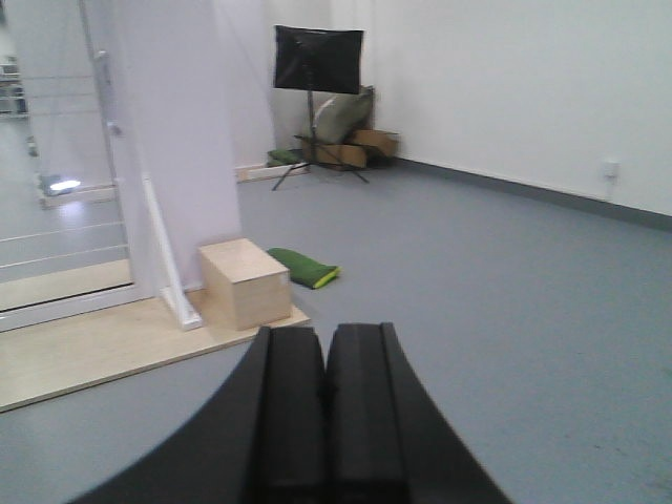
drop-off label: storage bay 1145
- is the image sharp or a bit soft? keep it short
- a bit soft and low-res
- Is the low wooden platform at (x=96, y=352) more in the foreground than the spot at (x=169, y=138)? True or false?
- true
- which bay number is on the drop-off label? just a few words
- bay 1145
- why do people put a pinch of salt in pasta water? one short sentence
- It seasons the pasta as it cooks.
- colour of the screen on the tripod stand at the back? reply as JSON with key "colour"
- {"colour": "black"}
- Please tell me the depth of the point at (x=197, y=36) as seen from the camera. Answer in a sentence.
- Its depth is about 226 centimeters.
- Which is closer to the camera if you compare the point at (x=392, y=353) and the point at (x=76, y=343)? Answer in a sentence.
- That would be the point at (x=392, y=353).
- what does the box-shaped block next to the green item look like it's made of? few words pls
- pale wood, maybe plywood
